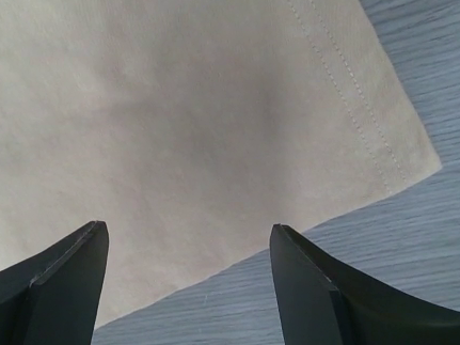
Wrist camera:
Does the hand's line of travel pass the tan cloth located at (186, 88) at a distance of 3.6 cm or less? yes
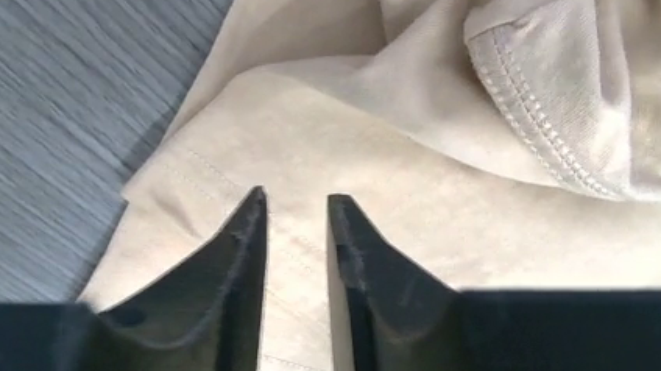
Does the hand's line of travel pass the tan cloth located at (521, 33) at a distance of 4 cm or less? no
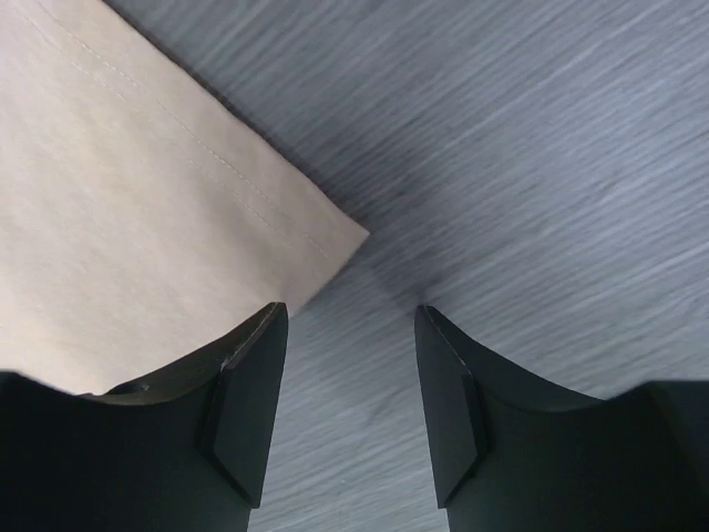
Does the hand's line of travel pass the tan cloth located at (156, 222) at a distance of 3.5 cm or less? no
